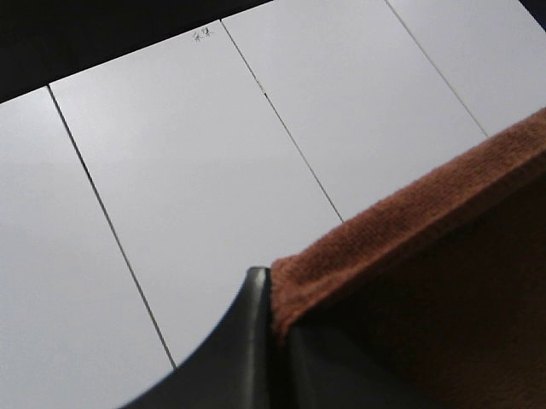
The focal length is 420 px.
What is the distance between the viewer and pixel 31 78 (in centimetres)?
193.6

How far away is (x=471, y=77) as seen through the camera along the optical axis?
985 millimetres

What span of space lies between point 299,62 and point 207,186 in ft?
1.166

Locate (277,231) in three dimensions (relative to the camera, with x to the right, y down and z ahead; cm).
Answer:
(1.3, 8.9, 82.5)

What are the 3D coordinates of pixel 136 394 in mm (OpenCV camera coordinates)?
(-224, 349, 710)

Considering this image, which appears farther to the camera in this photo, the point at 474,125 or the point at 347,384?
the point at 474,125

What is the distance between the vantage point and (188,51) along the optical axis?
920mm

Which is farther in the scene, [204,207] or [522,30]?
[522,30]

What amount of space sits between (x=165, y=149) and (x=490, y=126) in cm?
71.3

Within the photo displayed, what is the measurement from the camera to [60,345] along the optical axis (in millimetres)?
714

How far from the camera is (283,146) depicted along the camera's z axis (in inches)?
34.49

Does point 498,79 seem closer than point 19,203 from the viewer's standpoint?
No

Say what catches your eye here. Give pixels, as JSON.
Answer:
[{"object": "towel", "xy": [426, 281]}]

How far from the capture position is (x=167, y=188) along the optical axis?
81.8 cm

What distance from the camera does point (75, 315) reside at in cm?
73.1

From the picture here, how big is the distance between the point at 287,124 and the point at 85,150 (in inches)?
16.00

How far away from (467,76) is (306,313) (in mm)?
1040

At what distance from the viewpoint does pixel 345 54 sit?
966mm
